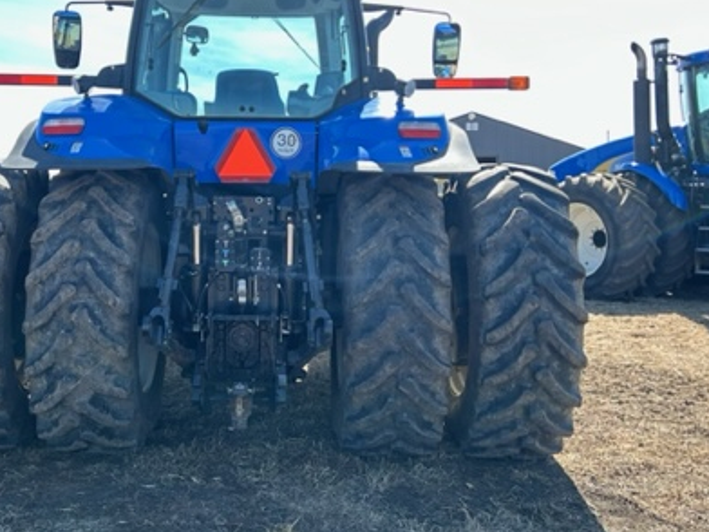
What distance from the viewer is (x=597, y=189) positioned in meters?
10.8

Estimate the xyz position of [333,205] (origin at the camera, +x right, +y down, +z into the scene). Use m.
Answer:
(-0.11, -0.31, 4.72)

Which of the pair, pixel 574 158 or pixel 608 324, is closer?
pixel 608 324

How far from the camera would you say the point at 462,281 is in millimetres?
4588

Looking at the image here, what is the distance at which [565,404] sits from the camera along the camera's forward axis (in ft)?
13.8

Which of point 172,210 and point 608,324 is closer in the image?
point 172,210

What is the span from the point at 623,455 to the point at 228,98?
273 centimetres

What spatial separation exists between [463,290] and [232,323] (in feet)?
3.77

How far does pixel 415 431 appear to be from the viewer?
4.12 metres

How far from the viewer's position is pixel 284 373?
13.7 ft

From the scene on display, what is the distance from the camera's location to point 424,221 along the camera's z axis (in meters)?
4.15

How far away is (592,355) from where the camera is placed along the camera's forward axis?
24.2ft

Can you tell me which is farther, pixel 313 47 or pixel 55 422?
pixel 313 47

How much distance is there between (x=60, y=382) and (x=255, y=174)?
4.14ft

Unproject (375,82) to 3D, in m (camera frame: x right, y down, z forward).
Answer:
(0.12, -1.03, 5.16)

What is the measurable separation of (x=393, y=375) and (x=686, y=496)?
4.57 ft

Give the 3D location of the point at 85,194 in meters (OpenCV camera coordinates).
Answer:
(-1.21, -0.32, 4.06)

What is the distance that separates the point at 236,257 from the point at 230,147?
52 cm

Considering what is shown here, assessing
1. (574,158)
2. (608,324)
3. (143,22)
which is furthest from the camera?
(574,158)

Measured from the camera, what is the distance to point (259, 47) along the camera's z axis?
196 inches

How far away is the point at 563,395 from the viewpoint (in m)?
4.17

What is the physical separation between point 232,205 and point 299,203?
360 mm

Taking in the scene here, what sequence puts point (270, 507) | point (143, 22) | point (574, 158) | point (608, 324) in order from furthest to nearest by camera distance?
point (574, 158) → point (608, 324) → point (143, 22) → point (270, 507)
